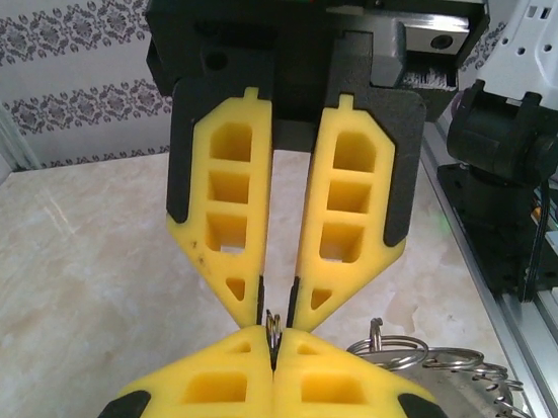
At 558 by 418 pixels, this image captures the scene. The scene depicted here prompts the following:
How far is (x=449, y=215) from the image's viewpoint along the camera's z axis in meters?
0.46

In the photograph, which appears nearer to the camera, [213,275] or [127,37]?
[213,275]

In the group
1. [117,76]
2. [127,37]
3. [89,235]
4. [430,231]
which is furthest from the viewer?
[117,76]

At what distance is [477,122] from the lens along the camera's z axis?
35.6 cm

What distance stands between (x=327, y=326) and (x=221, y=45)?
12.24 inches

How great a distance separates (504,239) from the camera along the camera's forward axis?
40.4 centimetres

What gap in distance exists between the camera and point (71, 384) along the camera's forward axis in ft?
1.21

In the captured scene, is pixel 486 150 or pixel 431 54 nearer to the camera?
pixel 431 54

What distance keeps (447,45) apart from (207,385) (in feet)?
0.38

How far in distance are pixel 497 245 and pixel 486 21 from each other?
34.5cm

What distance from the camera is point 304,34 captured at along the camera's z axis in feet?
0.36

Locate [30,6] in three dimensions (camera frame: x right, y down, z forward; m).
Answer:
(-0.393, -0.321, 0.613)

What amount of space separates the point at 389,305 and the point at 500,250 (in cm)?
12.7

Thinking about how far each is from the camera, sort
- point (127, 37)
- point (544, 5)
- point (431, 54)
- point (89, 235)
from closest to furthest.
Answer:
point (431, 54), point (544, 5), point (89, 235), point (127, 37)

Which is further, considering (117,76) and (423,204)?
(117,76)

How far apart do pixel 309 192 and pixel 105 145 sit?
75.7 cm

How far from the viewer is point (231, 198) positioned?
0.11 metres

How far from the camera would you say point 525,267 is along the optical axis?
37.2cm

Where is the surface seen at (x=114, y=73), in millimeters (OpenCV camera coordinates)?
(-283, -234, 677)

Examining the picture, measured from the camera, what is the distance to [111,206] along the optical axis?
1.917 ft

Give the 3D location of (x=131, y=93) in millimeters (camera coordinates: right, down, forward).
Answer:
(-263, -205, 699)

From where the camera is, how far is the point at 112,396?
354mm
